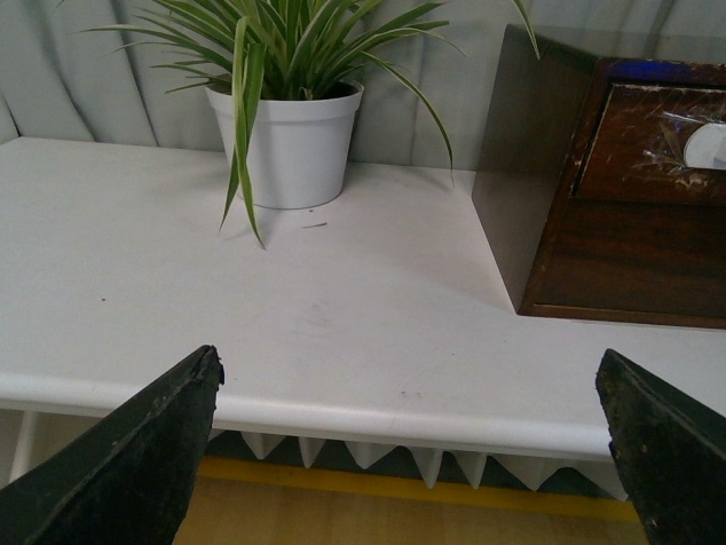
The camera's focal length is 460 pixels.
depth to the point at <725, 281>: 14.6 inches
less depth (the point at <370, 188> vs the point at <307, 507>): the point at <370, 188>
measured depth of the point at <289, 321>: 15.2 inches
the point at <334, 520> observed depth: 38.6 inches
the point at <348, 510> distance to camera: 39.4 inches
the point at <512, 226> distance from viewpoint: 17.3 inches
